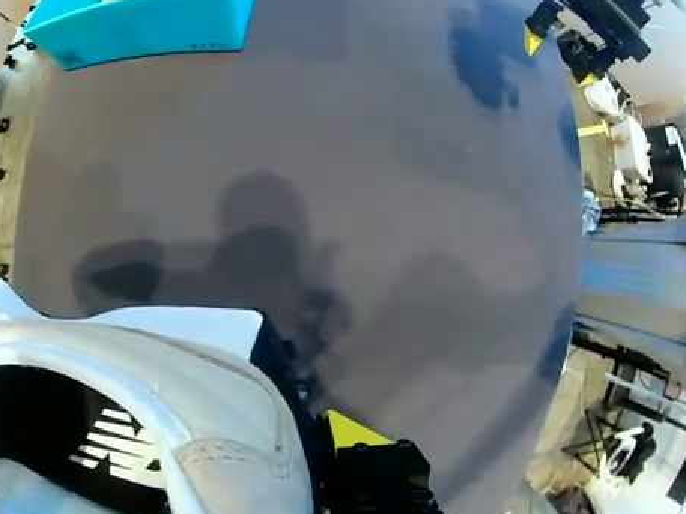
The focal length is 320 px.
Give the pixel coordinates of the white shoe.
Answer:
(206, 442)

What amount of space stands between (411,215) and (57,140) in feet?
1.731

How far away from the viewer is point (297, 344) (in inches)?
15.13

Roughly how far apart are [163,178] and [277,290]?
20.6cm

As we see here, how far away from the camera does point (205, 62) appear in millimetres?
352

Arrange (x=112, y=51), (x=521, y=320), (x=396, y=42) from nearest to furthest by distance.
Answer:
(x=112, y=51) < (x=396, y=42) < (x=521, y=320)

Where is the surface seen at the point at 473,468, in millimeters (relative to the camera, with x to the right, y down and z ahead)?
(257, 376, 458)

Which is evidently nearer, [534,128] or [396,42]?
[396,42]

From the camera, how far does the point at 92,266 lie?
324 millimetres

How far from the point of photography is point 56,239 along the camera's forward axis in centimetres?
30.9

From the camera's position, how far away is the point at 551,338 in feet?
1.584

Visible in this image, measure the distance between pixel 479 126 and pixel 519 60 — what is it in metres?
0.235

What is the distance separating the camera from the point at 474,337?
441 millimetres

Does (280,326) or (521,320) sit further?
(521,320)

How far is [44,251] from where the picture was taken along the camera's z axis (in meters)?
0.304

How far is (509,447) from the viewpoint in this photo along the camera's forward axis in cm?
47.5

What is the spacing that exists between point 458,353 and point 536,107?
1.546ft

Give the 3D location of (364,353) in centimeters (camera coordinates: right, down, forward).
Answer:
(3.0, 12.6, 40.4)
